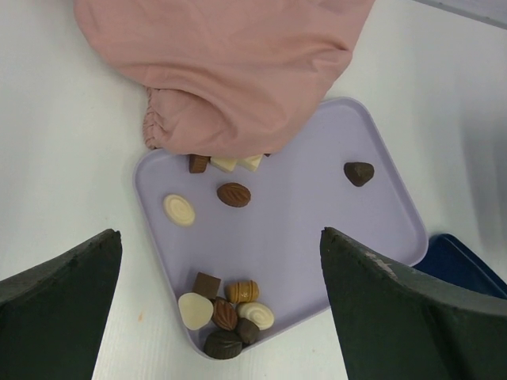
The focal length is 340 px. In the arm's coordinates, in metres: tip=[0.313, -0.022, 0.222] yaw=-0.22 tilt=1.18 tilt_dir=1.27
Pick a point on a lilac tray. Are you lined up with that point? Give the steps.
Lilac tray: at (254, 241)
Spot straight below the gripper: (179, 267)
Offset right in the picture ≈ 0.080 m
Offset up in the picture ≈ 0.029 m
Picture right, in the arm's axes = (cos(yaw), sin(yaw)) = (cos(-0.22), sin(-0.22)) = (0.976, -0.218)
Picture up, in the arm's axes = (-sin(yaw), cos(yaw)) = (0.218, 0.976)
Move = offset right * picture right + offset up * picture up = 0.080 * (0.976, -0.218) + 0.029 * (0.218, 0.976) = (0.084, 0.011) m
Target = tip + move = (0.313, -0.022) + (0.084, 0.011) = (0.397, -0.011) m
Length of the move = sqrt(0.084^2 + 0.011^2) = 0.085 m
Lined up (within 0.02 m)? 0.085 >= 0.02, so no
